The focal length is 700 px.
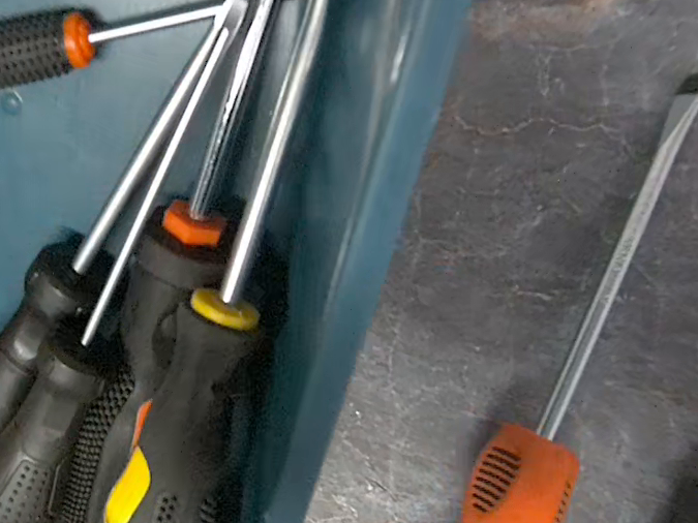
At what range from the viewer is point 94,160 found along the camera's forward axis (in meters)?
0.159

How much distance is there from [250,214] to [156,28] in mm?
44

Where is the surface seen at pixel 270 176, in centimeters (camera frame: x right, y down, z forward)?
(-1.6, -1.6, 14.3)

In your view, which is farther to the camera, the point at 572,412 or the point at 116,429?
the point at 572,412

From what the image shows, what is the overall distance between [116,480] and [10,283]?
5.7 cm

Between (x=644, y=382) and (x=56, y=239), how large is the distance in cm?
16.0

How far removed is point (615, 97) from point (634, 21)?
0.021 m

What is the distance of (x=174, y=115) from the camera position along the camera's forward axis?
0.495 ft

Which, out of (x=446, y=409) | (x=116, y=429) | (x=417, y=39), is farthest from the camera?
(x=446, y=409)

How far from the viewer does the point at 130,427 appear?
15.8cm

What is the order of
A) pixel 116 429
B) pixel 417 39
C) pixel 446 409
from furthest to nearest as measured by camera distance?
pixel 446 409 → pixel 116 429 → pixel 417 39

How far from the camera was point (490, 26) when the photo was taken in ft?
0.735

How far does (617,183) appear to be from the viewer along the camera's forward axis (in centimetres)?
22.4

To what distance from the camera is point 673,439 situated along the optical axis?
0.724 ft

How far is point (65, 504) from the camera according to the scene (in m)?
0.171

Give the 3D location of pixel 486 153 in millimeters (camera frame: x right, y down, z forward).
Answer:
(35, -29, 221)

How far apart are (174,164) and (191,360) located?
44mm

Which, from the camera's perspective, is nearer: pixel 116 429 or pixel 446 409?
pixel 116 429

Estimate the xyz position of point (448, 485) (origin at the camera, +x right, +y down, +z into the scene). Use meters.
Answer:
(0.024, 0.058, 0.213)

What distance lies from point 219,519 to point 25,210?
8.4cm

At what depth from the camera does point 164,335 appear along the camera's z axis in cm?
15.2

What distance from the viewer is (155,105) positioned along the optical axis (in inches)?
6.09
